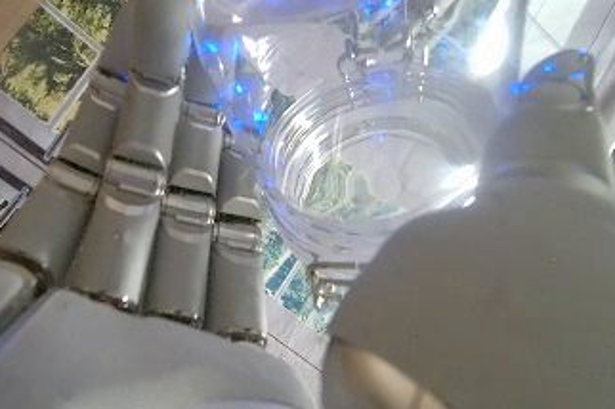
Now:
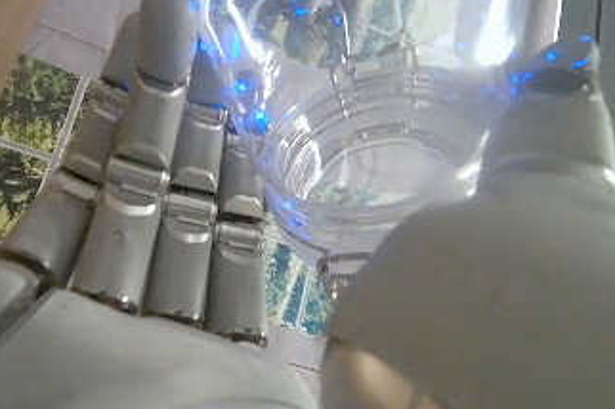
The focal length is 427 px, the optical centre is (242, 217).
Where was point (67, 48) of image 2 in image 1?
out of view
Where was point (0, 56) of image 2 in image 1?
out of view
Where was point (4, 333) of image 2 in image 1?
on the gripper
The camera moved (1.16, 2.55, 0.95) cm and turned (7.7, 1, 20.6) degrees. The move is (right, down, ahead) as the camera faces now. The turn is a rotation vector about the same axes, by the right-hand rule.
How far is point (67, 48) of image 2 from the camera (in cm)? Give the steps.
Match in image 1: out of view, so can't triangulate
Depth: about 60.3 cm
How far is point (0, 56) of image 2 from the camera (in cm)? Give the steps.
Match in image 1: out of view, so can't triangulate
Depth: about 52.3 cm
